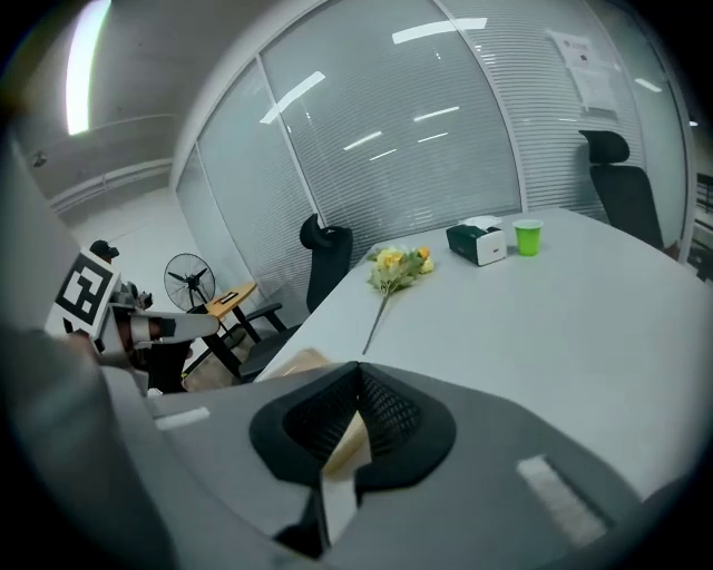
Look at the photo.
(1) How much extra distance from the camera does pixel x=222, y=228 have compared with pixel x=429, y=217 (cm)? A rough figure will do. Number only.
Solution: 62
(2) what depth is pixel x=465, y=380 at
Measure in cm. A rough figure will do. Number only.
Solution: 16
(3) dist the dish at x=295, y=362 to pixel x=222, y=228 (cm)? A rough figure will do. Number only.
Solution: 185
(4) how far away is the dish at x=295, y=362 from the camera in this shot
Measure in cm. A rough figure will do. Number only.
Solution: 25
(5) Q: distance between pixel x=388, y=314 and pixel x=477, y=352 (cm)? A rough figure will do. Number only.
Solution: 18
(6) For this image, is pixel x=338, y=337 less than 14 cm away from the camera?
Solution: No
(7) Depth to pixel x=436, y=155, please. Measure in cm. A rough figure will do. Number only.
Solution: 62
